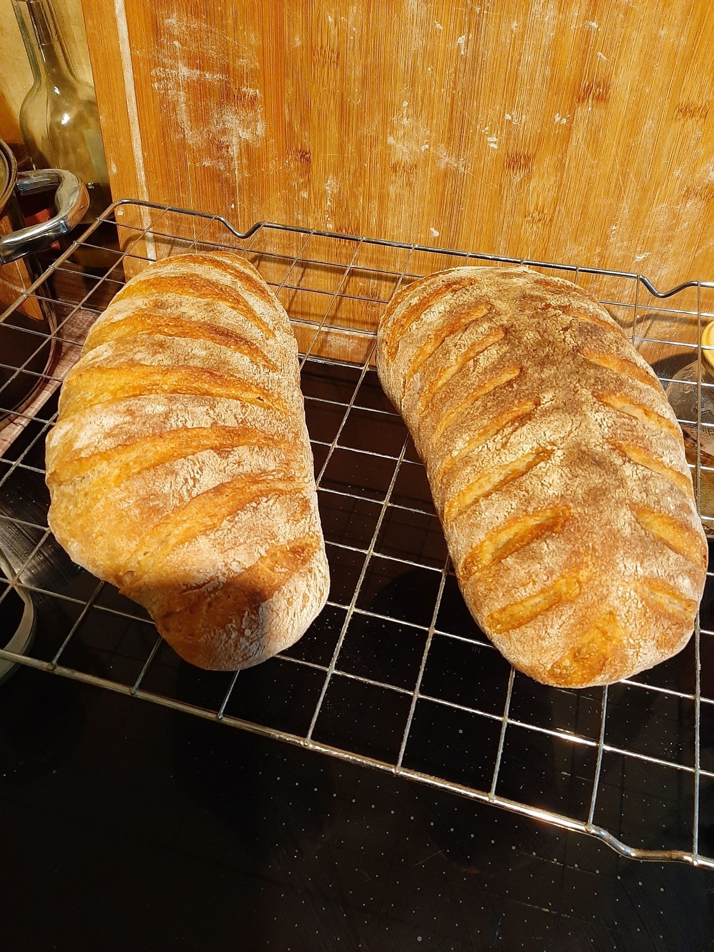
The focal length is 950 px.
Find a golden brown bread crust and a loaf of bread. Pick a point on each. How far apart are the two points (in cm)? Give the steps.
Golden brown bread crust: at (548, 470), depth: about 50.9 cm
Loaf of bread: at (192, 462), depth: about 51.3 cm
Gap across the image: about 19.2 cm
Depth gap = 51.3 - 50.9 = 0.4 cm
Distance = sqrt(gap across the image^2 + depth gap^2) = sqrt(19.2^2 + 0.4^2) = 19.2 cm
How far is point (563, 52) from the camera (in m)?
0.604
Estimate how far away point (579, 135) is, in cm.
63.8
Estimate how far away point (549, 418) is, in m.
0.529
